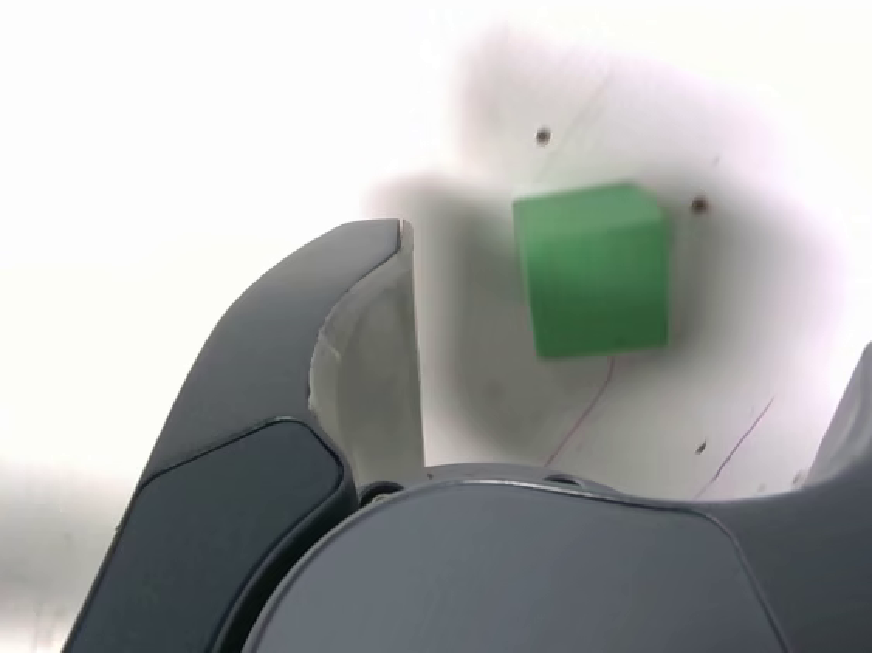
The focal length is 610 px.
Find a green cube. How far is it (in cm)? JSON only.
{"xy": [593, 268], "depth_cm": 17.7}
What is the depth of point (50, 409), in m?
0.263
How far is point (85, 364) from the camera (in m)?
0.251
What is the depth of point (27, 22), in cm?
19.8
